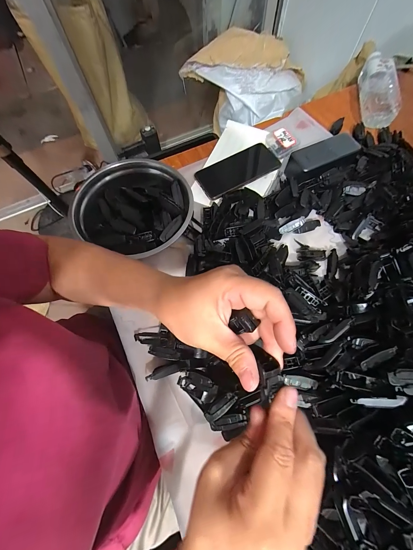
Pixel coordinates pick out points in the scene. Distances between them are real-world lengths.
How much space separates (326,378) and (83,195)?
0.476 metres

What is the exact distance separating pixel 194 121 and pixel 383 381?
1502 millimetres

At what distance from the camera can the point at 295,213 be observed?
16.46 inches

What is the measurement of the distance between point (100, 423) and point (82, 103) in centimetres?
132.6

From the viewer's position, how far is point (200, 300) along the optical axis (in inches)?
6.82

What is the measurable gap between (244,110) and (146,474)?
3.877 feet

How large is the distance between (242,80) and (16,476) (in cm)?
119.3

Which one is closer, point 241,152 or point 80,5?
point 241,152

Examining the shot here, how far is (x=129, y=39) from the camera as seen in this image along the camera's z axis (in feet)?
5.137

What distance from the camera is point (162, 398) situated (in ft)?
1.061

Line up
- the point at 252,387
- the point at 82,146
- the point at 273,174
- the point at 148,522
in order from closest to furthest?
1. the point at 252,387
2. the point at 148,522
3. the point at 273,174
4. the point at 82,146

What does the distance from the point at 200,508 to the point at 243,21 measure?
1.538 metres

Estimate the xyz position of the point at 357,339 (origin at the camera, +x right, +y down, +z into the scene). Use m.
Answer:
(0.197, 0.084, 0.296)

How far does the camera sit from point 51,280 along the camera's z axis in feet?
0.866

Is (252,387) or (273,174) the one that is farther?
(273,174)

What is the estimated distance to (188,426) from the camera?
31.2 cm

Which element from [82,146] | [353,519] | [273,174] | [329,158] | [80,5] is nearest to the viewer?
[353,519]

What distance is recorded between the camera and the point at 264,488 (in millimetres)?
128

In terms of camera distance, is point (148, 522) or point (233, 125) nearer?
point (148, 522)

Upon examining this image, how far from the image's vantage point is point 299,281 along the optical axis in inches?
13.68

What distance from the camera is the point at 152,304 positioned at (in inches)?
7.97

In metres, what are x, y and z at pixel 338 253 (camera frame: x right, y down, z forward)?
(0.234, -0.038, 0.402)

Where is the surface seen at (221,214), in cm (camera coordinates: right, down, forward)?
(2.7, -11.1, 41.3)
